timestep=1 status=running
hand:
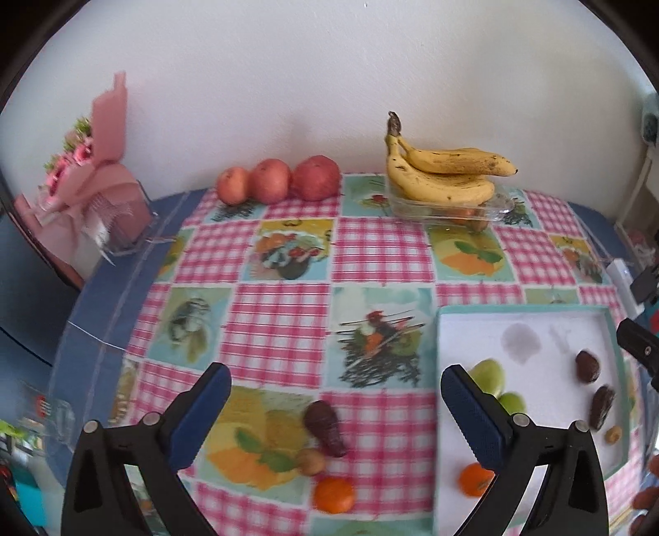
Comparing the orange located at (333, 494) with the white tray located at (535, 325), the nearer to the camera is the orange.
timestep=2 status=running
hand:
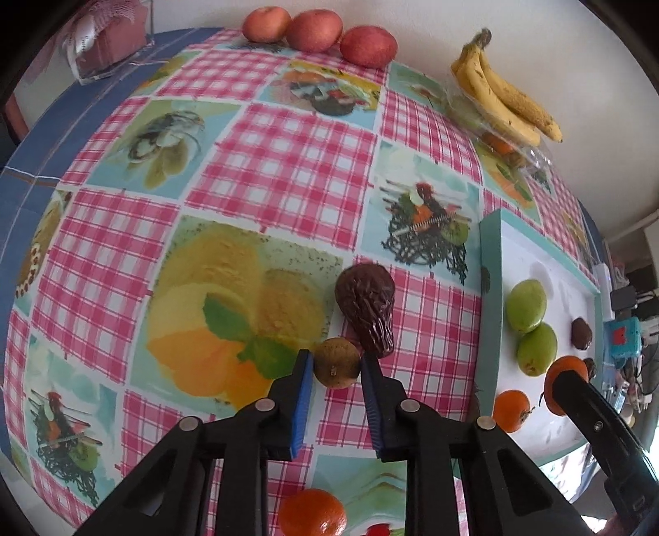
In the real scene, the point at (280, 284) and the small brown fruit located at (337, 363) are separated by 57 mm, point to point.
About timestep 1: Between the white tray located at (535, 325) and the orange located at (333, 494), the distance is 277 mm.
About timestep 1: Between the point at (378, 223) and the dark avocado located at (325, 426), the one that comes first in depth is the dark avocado located at (325, 426).
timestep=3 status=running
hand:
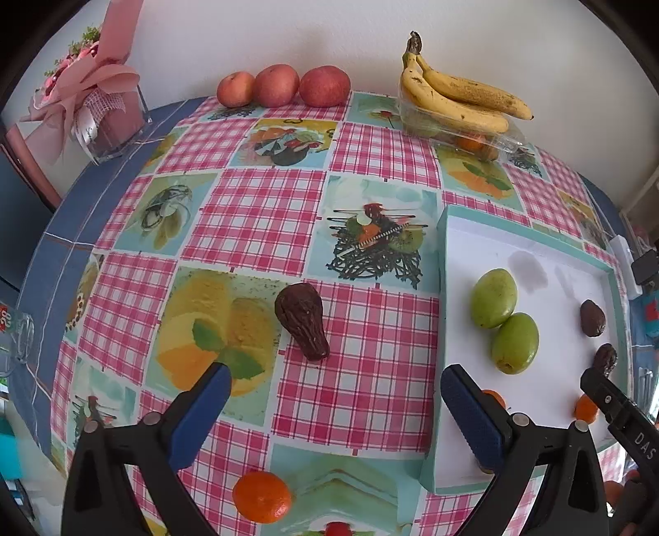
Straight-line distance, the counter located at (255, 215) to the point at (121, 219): 197 mm.
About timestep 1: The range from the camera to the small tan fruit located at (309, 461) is 174 mm.
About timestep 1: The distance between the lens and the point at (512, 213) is 341 mm.
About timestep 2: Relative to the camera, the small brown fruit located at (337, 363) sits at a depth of 119 mm.
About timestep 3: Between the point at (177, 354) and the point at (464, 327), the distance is 232 mm.
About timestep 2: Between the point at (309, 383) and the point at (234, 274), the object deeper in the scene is the point at (234, 274).
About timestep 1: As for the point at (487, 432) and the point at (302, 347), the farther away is the point at (302, 347).
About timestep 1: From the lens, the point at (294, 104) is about 335 mm away.
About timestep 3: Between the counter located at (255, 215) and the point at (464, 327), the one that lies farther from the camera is the counter located at (255, 215).
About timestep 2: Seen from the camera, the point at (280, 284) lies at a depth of 146 mm.
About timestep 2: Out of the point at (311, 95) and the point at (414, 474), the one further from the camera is the point at (311, 95).
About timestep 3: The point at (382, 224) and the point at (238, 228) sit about 132 mm from each other.
